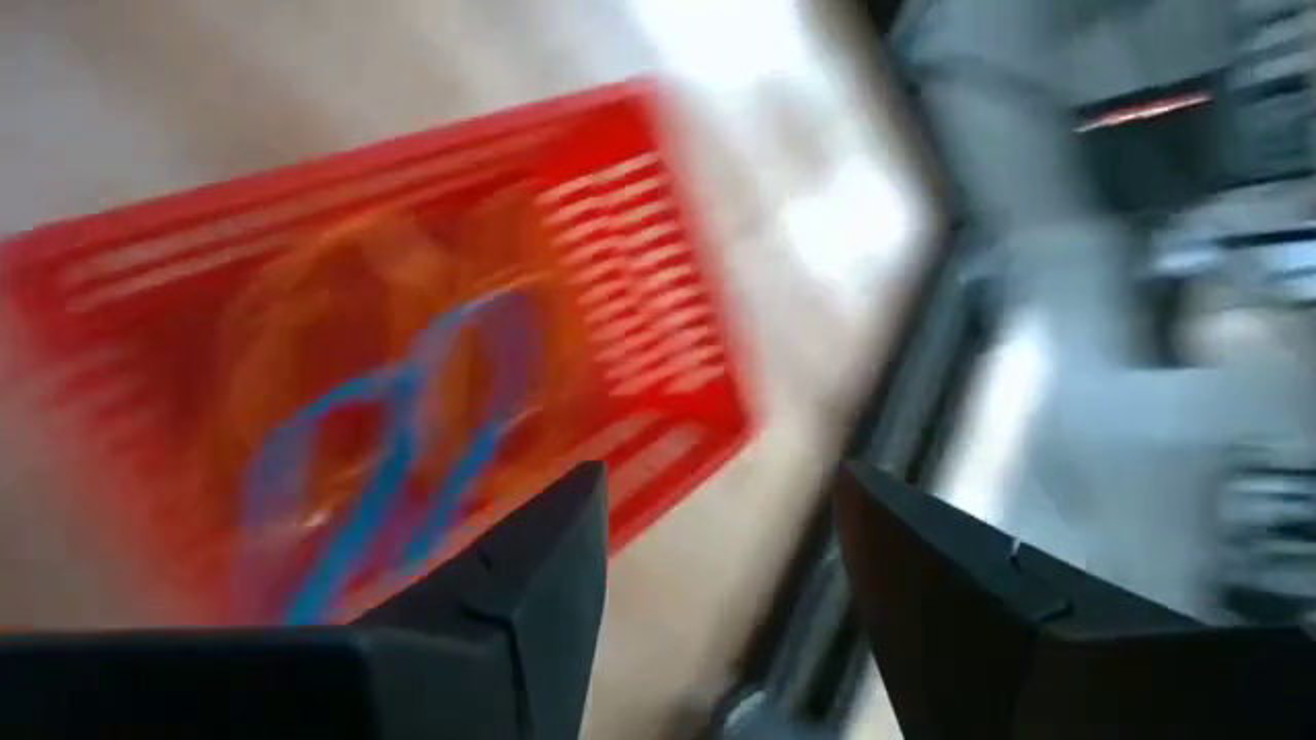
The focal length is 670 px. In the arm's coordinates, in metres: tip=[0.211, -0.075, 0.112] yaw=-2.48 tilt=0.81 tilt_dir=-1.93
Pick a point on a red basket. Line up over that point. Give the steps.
Red basket: at (597, 268)
Where the gripper would land: (434, 437)
Gap right in the picture ≈ 0.048 m
Gap up in the picture ≈ 0.055 m
Picture right, in the arm's axes = (cos(yaw), sin(yaw)) = (cos(-2.48), sin(-2.48)) = (-0.789, -0.614)
Picture up, in the arm's axes = (-sin(yaw), cos(yaw)) = (0.614, -0.789)
Move = gap right × picture right + gap up × picture up = 0.048 × (-0.789, -0.614) + 0.055 × (0.614, -0.789) = (-0.004, -0.073) m
Target = tip + move = (0.211, -0.075) + (-0.004, -0.073) = (0.207, -0.148) m
Distance to move = √((-0.004)² + (-0.073)²) = 0.073 m
Already lined up (within 0.02 m)? 0.073 ≥ 0.02, so no
